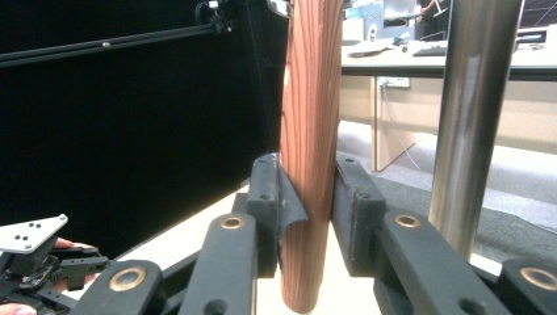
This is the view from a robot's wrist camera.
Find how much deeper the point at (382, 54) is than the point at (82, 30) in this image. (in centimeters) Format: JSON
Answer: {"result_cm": 65.7}
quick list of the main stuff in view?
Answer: gripper fingers, wood-grain rod, metal post, desk, dark backdrop
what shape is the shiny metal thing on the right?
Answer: a straight cylinder
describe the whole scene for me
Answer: A dark gripper has its fingers on either side of an upright brown rod with a wood-grain look, over a pale surface. A shiny metal post stands to the right, with a desk and grey floor behind it. The left side is mostly a black backdrop, with part of a hand and another mechanical device at the lower left.
